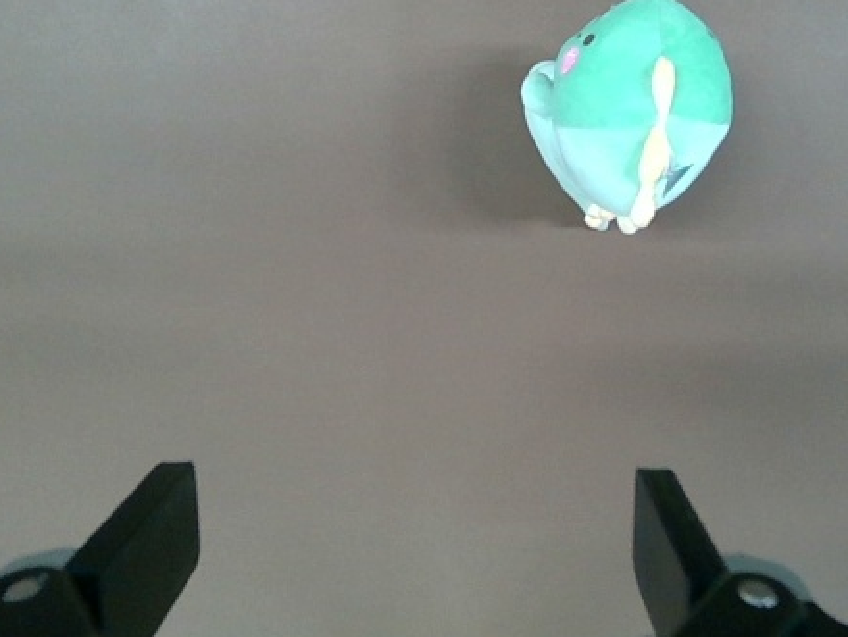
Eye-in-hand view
the plush at 627,110 aperture needed (centimeters): 11
the plush at 627,110 camera range (centimeters): 40
